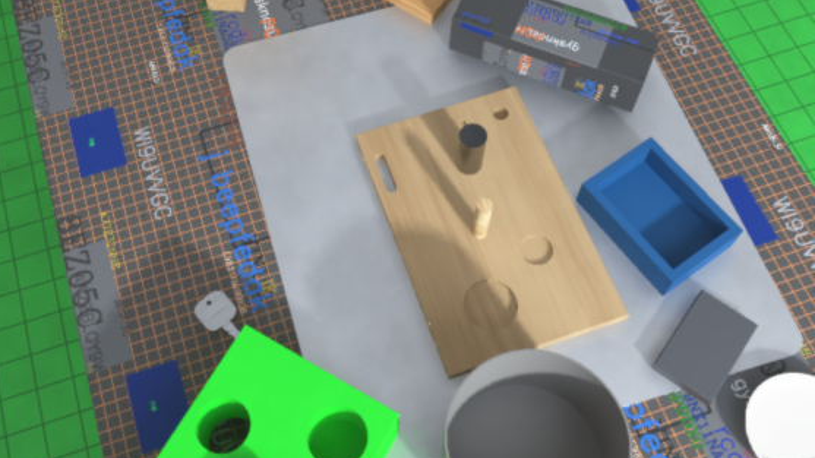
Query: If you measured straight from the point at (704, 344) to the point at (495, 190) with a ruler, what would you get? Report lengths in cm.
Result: 18.6
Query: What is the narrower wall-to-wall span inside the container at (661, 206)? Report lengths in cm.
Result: 5.6
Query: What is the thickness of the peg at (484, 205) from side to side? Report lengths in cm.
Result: 1.2
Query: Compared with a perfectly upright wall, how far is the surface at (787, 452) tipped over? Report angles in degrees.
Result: 90
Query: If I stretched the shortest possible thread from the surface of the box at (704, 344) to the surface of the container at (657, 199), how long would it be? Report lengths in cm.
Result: 1.3
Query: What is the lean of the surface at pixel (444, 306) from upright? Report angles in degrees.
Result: 90
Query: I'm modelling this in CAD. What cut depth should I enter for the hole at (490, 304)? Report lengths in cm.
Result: 0.5
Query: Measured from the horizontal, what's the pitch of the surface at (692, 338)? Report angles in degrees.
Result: 0
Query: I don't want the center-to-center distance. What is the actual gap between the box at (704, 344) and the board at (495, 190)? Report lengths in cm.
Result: 3.2
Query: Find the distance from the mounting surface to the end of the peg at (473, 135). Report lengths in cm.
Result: 4.4
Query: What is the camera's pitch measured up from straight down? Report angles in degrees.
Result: 24
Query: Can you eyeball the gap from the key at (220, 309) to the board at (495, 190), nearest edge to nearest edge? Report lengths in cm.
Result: 13.0
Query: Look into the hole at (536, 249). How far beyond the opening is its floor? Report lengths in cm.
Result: 0.3
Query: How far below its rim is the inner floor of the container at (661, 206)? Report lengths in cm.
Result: 2.2
